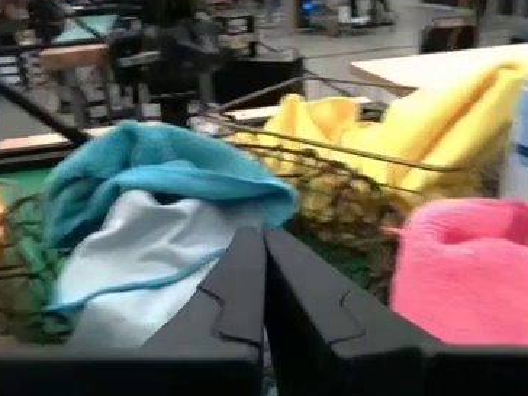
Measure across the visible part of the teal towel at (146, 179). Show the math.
Physical size ≈ 17.9 cm
Edges: (43, 190), (263, 167)
Size in pixels = √((263 − 43)² + (190 − 167)²) = 221 px
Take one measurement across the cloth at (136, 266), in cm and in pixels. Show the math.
Physical size ≈ 12.7 cm
Edges: (72, 333), (200, 200)
Size in pixels = √((200 − 72)² + (333 − 200)²) = 185 px
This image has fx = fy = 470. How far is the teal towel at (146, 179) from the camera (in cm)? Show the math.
Depth = focal length × physical size ÷ size in pixels = 470 × 17.9 ÷ 221 = 38.1 cm
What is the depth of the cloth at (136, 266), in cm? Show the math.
Depth = focal length × physical size ÷ size in pixels = 470 × 12.7 ÷ 185 = 32.3 cm
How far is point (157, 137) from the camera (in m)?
0.366
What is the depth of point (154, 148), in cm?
36.3
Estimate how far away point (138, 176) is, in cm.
34.5
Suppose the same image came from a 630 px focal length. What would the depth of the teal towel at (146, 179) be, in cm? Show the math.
Depth = focal length × physical size ÷ size in pixels = 630 × 17.9 ÷ 221 = 51.0 cm
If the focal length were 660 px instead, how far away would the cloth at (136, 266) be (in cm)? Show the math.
Depth = focal length × physical size ÷ size in pixels = 660 × 12.7 ÷ 185 = 45.3 cm
